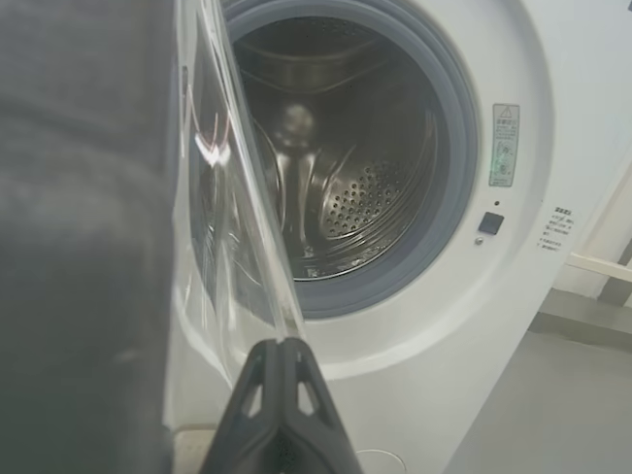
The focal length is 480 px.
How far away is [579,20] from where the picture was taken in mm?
447

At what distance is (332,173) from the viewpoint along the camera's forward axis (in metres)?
0.519

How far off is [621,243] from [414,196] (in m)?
1.397

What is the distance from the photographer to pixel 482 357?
1.861 ft

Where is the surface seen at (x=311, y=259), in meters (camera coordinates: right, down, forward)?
(-0.006, 0.028, 0.548)

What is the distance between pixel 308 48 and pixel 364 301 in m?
0.267

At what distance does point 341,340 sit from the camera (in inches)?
22.13

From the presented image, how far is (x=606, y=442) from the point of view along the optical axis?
1.018m

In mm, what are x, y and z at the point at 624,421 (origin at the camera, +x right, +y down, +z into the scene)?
(741, 441, 1121)

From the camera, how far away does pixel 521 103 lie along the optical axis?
1.591 feet

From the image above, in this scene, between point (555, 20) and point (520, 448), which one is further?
point (520, 448)

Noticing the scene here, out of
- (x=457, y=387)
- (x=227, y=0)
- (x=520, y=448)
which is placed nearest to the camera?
(x=227, y=0)

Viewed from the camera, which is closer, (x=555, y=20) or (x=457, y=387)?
(x=555, y=20)

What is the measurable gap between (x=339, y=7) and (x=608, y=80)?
0.838 feet

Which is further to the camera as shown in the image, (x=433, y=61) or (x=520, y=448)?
(x=520, y=448)

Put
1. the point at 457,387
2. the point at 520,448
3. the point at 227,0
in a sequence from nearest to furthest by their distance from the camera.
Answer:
the point at 227,0 → the point at 457,387 → the point at 520,448

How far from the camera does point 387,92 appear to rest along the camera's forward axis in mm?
482

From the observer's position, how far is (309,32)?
1.479ft

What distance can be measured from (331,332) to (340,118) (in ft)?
0.781

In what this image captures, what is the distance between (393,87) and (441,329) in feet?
0.882

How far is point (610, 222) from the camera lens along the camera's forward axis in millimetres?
1538

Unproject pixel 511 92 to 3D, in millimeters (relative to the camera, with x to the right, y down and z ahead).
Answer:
(183, -134, 480)

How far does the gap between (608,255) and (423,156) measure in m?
1.396
